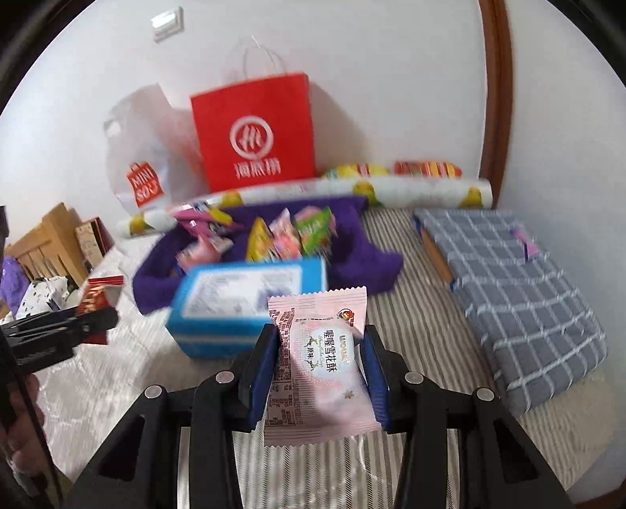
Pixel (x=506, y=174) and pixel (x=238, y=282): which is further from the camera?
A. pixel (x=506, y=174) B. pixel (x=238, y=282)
A
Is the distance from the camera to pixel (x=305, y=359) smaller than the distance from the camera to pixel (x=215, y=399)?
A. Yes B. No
B
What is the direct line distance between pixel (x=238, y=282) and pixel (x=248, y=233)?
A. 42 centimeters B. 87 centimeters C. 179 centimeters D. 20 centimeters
D
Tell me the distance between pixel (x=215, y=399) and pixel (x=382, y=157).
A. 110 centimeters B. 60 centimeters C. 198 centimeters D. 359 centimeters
B
